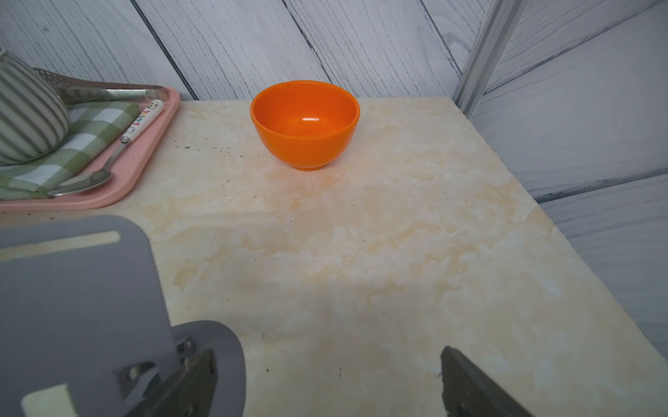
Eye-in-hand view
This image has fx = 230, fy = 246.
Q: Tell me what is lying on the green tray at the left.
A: The tray is pink, not green.
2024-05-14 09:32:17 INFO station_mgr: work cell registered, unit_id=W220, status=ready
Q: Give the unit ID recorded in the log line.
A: The unit ID recorded is W220.
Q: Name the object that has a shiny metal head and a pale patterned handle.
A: It looks like a spoon.
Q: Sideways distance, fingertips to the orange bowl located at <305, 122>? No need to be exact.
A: left: 31 mm
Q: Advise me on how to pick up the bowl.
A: Grip it gently by the rim, with one finger inside and one outside, and keep it level as you lift.
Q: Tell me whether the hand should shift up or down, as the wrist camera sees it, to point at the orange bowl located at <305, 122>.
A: up
